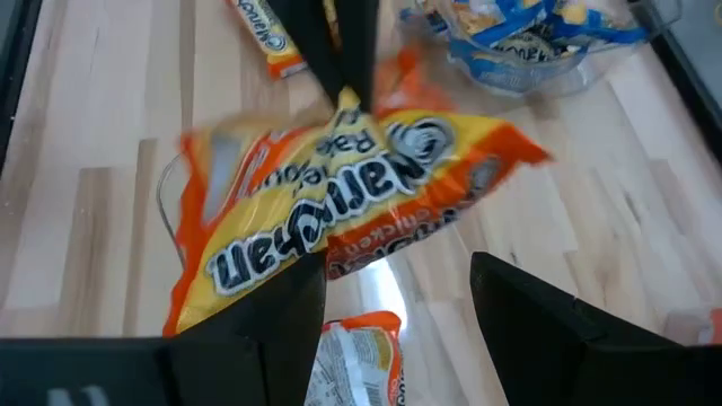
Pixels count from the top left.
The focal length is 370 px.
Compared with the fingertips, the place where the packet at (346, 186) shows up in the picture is higher.
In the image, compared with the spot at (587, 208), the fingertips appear lower.
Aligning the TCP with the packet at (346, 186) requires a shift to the left.
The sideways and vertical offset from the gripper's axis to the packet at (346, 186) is 1.6 centimeters left and 2.2 centimeters up.
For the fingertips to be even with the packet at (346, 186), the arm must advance 0.7 centimeters.
